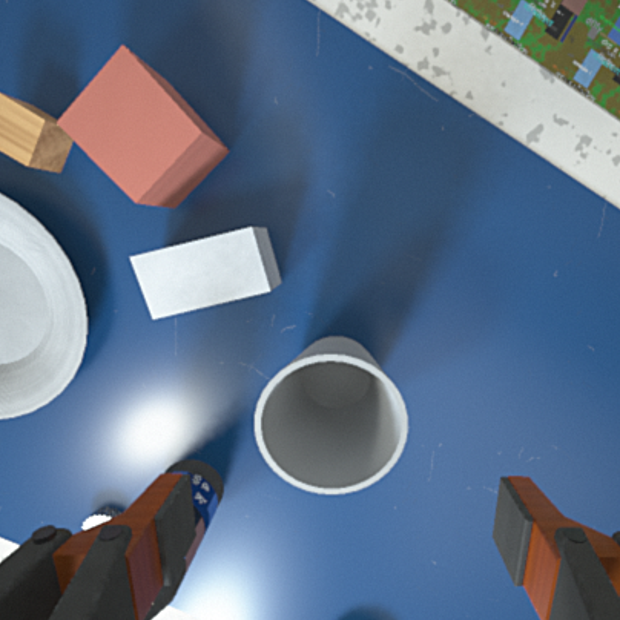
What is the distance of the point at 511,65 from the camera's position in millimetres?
229

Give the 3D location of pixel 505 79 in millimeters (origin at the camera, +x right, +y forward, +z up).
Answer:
(109, 230, 126)

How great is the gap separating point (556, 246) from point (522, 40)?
1100 mm

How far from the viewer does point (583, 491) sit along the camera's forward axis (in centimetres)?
26.7

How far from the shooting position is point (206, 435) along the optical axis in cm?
28.5

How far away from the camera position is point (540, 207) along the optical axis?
0.24 m

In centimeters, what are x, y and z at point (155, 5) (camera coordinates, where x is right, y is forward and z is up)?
(-7.8, 24.2, 15.7)

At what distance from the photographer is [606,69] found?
1040mm

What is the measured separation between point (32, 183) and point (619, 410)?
0.39m

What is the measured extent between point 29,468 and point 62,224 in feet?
0.56

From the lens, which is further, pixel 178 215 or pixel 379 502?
pixel 379 502

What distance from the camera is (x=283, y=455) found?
0.683 ft

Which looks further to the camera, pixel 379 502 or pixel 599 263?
pixel 379 502

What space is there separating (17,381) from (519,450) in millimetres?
332

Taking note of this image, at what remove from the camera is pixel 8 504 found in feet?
1.01

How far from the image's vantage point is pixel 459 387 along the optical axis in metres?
0.26
